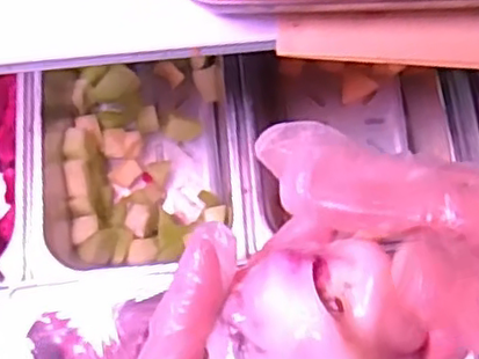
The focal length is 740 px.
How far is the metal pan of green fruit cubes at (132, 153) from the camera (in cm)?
58.8
